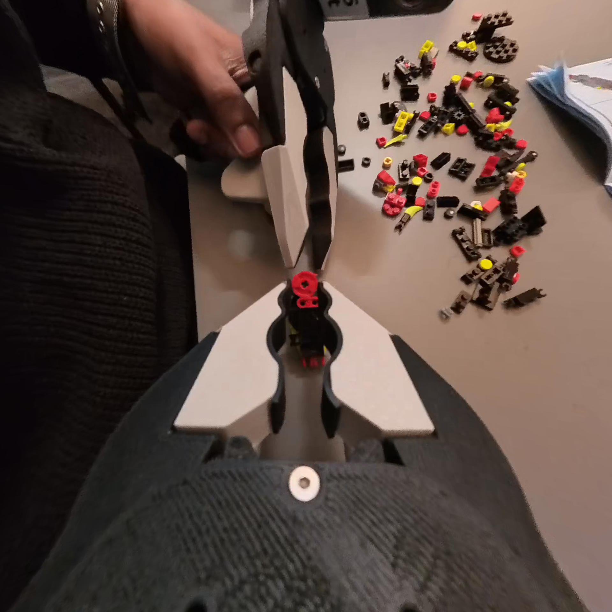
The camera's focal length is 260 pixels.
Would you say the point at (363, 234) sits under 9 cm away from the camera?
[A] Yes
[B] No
B
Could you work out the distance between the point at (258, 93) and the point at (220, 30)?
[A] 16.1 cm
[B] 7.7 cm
B
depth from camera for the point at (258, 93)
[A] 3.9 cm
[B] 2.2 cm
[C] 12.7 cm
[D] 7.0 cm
C
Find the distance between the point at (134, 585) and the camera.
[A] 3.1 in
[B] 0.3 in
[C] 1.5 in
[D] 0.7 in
C
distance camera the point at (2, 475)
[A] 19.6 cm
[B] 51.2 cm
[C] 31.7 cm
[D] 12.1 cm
D
